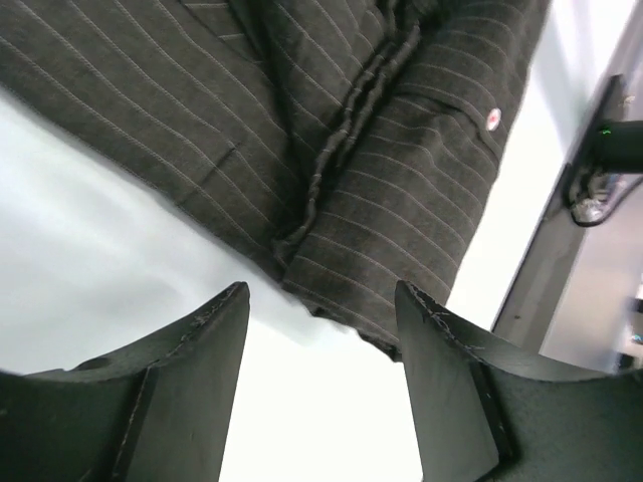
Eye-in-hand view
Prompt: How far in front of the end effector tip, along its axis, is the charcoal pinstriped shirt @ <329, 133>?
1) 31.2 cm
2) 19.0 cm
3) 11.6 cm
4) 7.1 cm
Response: 4

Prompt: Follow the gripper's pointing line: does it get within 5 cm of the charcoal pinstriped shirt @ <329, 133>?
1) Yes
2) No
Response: 1

